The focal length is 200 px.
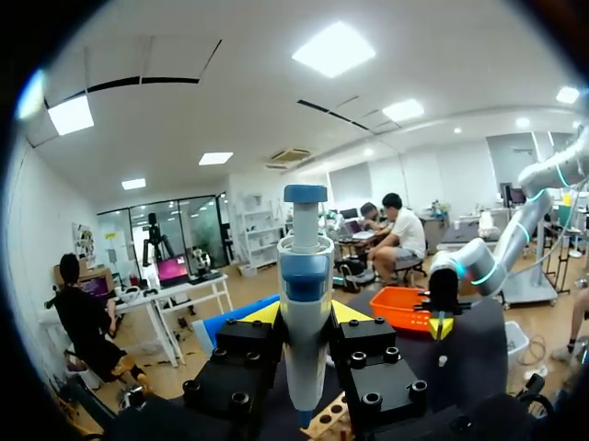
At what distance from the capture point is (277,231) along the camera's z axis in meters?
5.240

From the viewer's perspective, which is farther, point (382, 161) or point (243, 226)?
point (382, 161)

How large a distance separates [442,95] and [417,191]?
3.038 metres

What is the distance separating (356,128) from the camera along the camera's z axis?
3.182 metres

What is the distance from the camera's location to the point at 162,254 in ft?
7.919

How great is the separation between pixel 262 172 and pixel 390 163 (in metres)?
3.605

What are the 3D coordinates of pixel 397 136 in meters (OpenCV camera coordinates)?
(1.949, -1.975, 3.439)

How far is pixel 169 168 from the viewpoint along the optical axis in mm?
3172

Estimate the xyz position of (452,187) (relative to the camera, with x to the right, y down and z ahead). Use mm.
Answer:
(3709, -1063, 3793)

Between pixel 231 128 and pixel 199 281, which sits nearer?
pixel 199 281

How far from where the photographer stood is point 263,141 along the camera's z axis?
323.4 cm

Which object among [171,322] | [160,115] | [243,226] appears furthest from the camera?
[243,226]

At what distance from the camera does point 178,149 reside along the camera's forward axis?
252.6cm

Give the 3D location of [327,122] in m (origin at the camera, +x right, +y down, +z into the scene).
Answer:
(0.375, -1.767, 2.848)

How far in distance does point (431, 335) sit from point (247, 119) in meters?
2.897

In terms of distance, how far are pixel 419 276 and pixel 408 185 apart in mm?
2952

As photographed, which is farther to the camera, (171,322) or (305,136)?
(305,136)

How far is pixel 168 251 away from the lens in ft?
8.166

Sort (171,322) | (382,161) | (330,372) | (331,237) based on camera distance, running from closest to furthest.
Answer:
(330,372), (171,322), (331,237), (382,161)

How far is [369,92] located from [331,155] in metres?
2.473

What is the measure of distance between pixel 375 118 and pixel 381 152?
2.025 m

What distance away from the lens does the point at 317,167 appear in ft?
17.567

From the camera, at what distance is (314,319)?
0.262 feet
